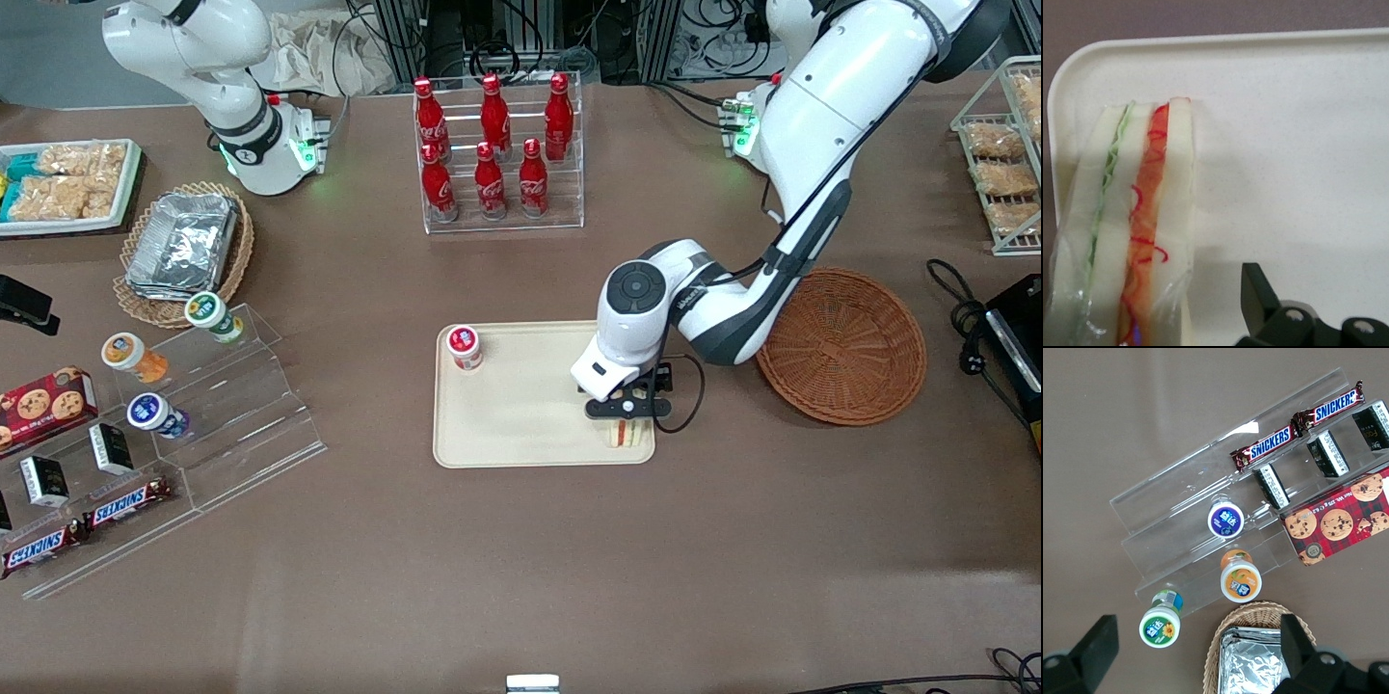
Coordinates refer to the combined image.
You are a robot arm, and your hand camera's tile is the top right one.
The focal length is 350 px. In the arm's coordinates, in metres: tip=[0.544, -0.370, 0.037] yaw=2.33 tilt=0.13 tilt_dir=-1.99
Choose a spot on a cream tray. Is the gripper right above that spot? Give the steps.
Cream tray: at (1329, 165)
Where the gripper would land: (1161, 272)
Error right in the image ≈ 0.087 m
Error up in the image ≈ 0.048 m
Image right, in the arm's axes = (cos(yaw), sin(yaw)) = (cos(2.33), sin(2.33)) = (-0.688, 0.725)
Image up, in the arm's axes = (-sin(yaw), cos(yaw)) = (-0.725, -0.688)
Move = error right * image right + error up * image up = 0.087 * (-0.688, 0.725) + 0.048 * (-0.725, -0.688) = (-0.095, 0.030) m
Target = tip + move = (0.544, -0.370) + (-0.095, 0.030) = (0.449, -0.340) m
Distance to move = sqrt((-0.095)^2 + 0.030^2) = 0.100 m
Lined up (within 0.02 m)? 0.100 >= 0.02, so no
